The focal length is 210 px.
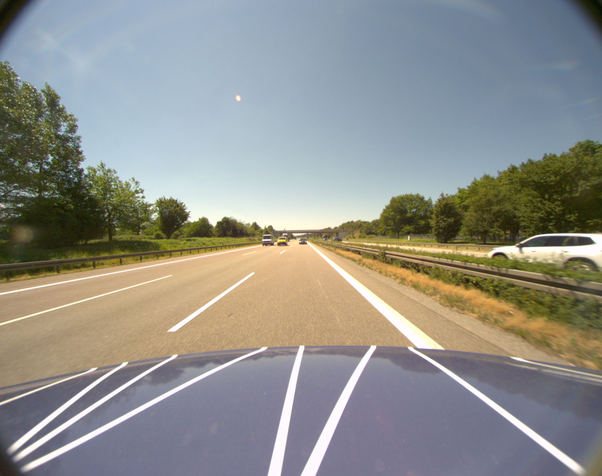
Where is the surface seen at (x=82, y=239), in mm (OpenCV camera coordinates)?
(-19496, -117, 18791)

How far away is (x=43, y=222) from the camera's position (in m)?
15.7

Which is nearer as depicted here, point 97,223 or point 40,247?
point 40,247

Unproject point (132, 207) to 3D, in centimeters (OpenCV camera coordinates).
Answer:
(-1877, -363, 2334)

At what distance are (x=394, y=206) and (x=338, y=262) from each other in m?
74.1

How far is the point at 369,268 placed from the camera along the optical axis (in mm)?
10418

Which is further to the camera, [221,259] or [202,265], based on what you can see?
[221,259]

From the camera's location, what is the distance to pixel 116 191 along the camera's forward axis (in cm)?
2262

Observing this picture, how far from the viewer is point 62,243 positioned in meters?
16.4

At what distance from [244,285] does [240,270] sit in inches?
148

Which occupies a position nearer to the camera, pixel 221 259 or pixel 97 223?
pixel 221 259

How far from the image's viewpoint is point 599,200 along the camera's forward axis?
20215mm

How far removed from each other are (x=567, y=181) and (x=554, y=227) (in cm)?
463

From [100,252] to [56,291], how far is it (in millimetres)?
12997

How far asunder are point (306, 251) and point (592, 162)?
95.7ft

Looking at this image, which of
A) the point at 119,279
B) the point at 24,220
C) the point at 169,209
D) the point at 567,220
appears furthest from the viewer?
the point at 169,209

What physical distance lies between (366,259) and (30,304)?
13883mm

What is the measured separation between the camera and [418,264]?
7480mm

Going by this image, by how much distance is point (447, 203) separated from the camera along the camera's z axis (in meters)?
36.7

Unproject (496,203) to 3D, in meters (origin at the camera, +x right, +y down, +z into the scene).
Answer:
(26.17, -4.91, 28.53)

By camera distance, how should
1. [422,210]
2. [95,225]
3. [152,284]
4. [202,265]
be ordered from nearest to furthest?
[152,284], [202,265], [95,225], [422,210]

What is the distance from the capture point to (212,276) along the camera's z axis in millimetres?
9850

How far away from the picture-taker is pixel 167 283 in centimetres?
843
